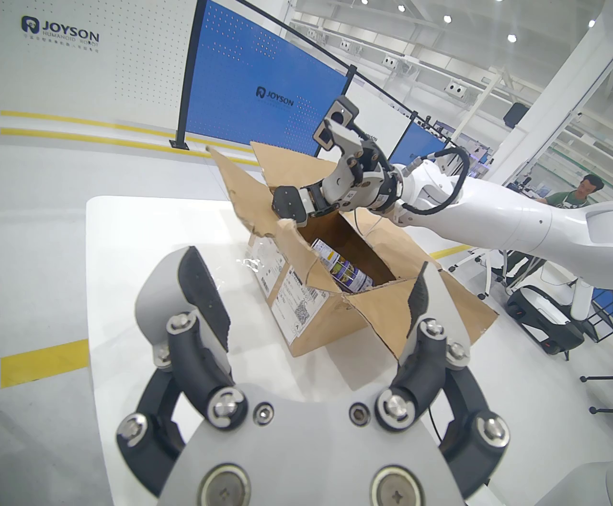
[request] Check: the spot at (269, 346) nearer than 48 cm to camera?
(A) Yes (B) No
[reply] A
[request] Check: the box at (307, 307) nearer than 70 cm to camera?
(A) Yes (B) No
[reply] A
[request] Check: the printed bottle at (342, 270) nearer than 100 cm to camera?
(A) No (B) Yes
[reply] B
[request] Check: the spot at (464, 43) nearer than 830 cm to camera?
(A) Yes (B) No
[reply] A
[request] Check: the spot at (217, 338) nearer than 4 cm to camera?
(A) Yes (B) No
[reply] B
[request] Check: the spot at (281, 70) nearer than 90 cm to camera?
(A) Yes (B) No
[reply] B
